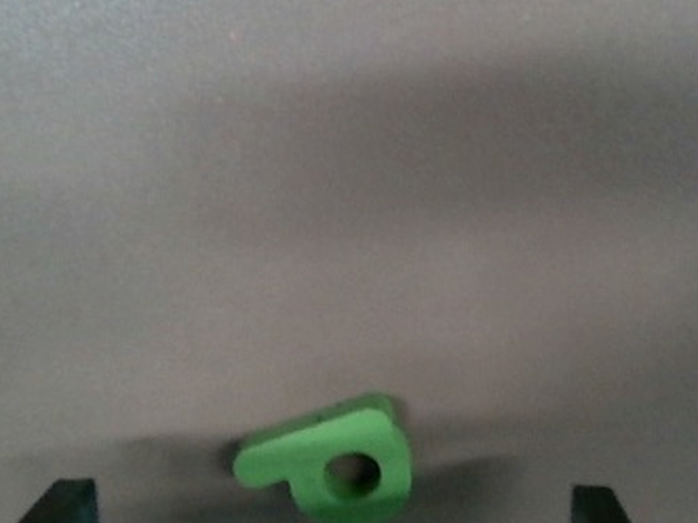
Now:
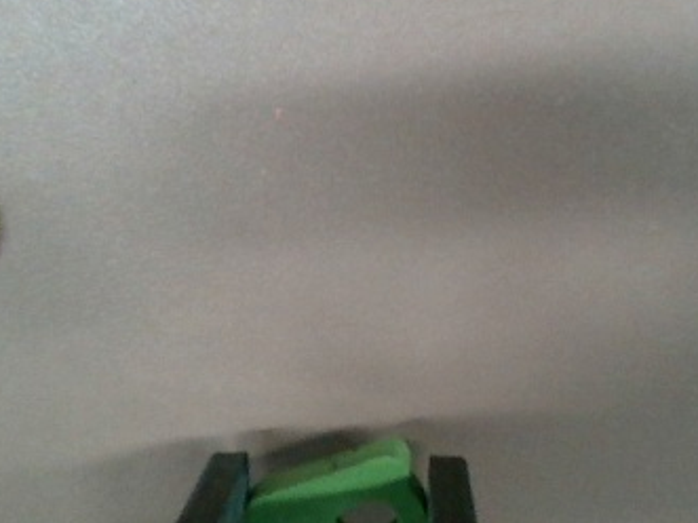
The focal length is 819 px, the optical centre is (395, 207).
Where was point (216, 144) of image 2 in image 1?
[169, 73]
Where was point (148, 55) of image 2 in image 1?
out of view
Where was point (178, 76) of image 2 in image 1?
[128, 2]
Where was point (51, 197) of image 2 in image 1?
[0, 131]
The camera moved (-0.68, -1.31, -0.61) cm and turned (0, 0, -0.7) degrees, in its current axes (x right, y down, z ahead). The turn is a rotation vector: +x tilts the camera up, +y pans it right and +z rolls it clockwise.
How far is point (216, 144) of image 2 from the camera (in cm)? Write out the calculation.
Match in image 1: (169, 73)
Lens distortion: small
With the camera's turn undone = (169, 73) rotated by (0, 0, 0.7) degrees = (171, 70)
Shift in y = 70 - 144 = -74 px
Pixels from centre = 70 - 207 = -137 px
Depth = (focal length * move down - pixels from centre * move ahead) / shift = (819 * (-1.31) - (-137) * (-0.61)) / (-74) = (-1072.89 - 83.57) / (-74) = -1156.46 / (-74) = 15.6 cm
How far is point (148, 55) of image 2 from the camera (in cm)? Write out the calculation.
Match in image 1: out of view, so can't triangulate
Depth ≈ 15.3 cm
